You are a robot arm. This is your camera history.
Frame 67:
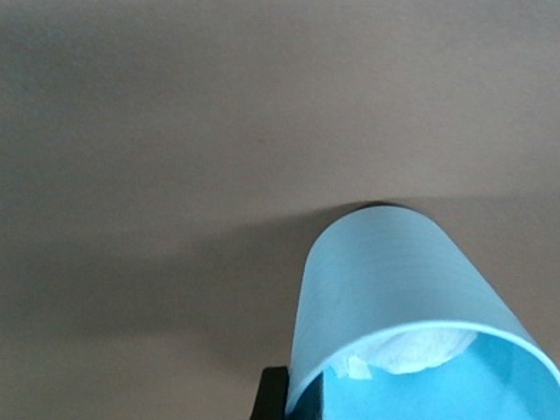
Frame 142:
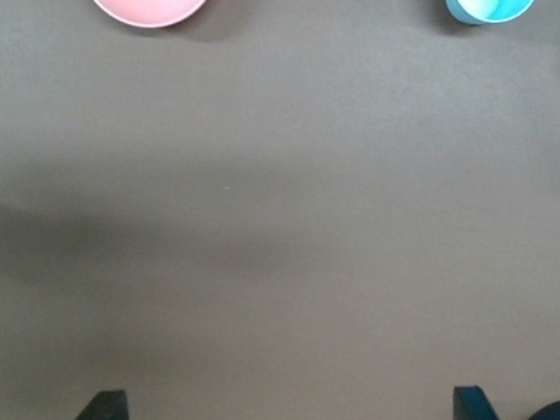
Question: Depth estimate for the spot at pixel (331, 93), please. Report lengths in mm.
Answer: 557

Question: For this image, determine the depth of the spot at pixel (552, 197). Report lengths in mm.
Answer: 553

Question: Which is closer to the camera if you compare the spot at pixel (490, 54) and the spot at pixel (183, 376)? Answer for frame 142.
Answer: spot at pixel (490, 54)

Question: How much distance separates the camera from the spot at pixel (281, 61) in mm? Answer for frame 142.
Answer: 556

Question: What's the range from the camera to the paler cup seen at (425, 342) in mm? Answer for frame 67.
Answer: 191

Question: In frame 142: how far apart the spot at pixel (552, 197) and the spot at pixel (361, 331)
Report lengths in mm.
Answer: 249

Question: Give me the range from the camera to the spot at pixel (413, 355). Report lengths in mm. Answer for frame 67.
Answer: 193

